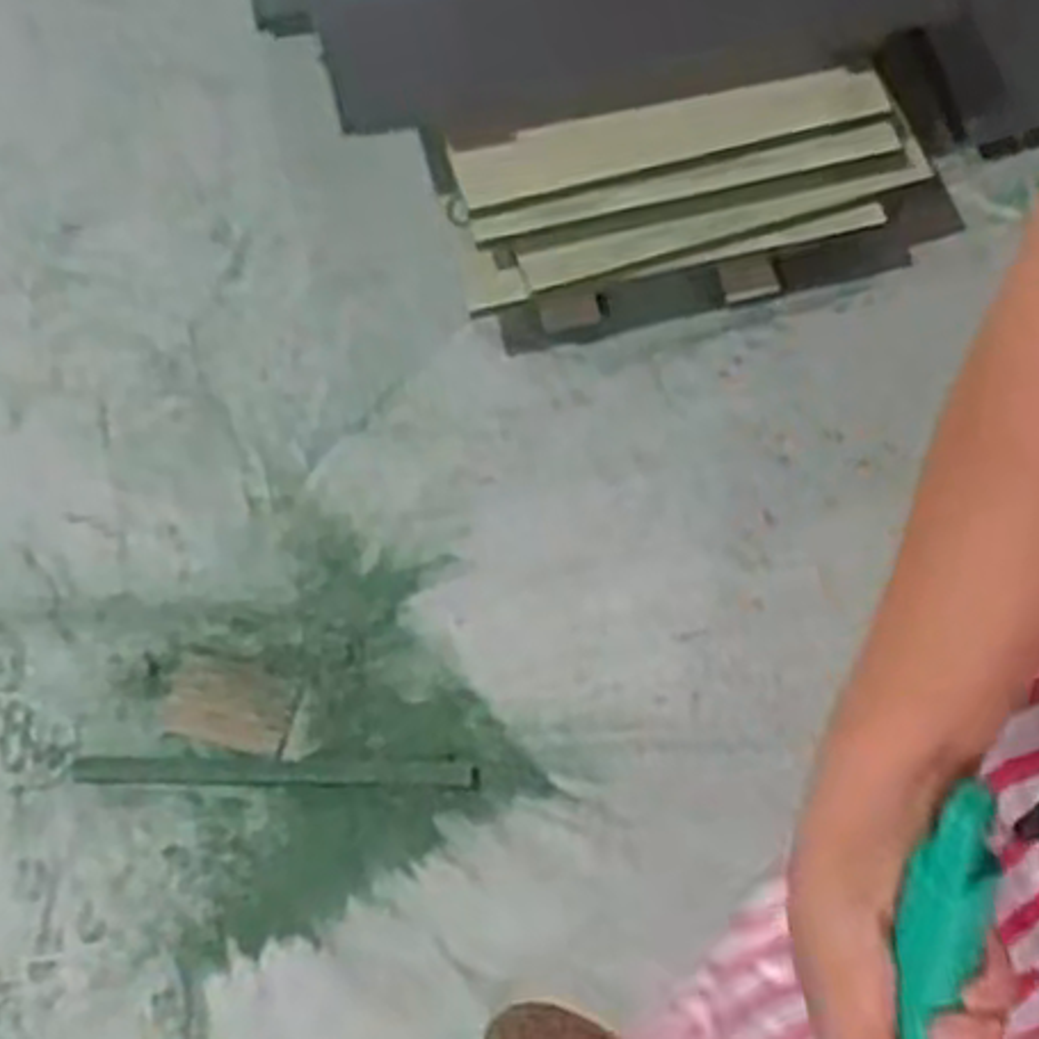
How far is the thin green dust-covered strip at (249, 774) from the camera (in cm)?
116.8
